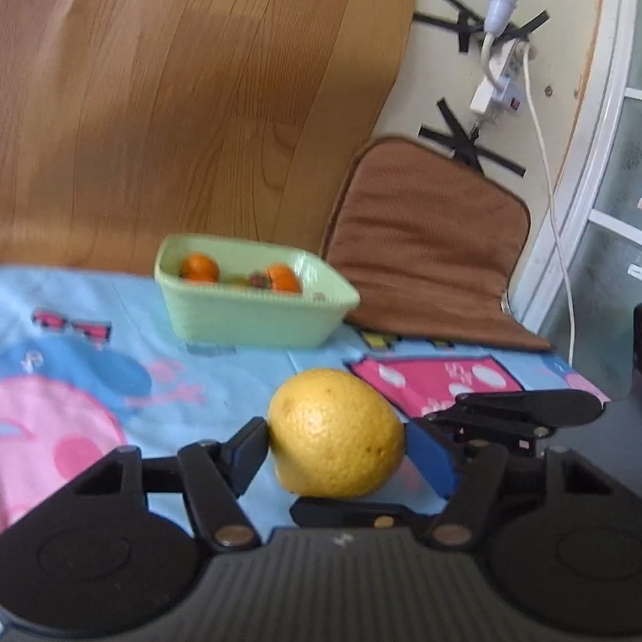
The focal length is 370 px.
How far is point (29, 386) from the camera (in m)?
0.168
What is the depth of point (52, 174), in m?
0.298
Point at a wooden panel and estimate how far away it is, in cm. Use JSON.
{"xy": [136, 124], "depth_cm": 31.0}
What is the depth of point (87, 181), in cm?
32.4
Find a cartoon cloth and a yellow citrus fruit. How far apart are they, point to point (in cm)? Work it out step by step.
Cartoon cloth: pixel (87, 345), depth ≈ 22.6 cm
Yellow citrus fruit: pixel (337, 434), depth ≈ 13.5 cm
Difference in the image plane ≈ 19.0 cm
Depth difference = 22.6 - 13.5 = 9.1 cm
Distance = √(difference in the image plane² + depth difference²) = √(19.0² + 9.1²) = 21.1 cm
